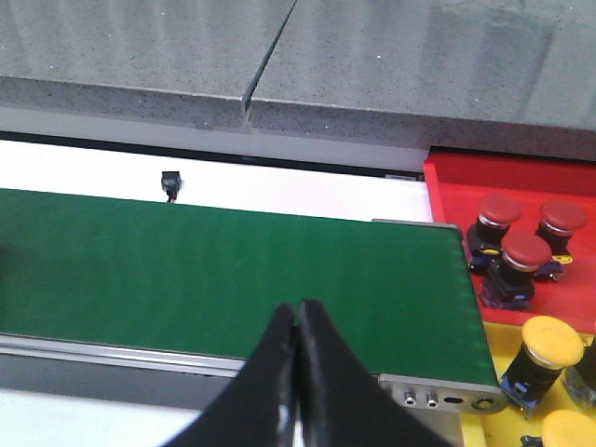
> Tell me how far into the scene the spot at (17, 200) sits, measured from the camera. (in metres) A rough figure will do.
Approx. 0.41 m.
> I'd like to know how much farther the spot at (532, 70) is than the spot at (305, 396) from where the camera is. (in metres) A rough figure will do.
Approx. 0.53 m.
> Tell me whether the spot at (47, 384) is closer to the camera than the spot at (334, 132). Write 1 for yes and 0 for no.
1
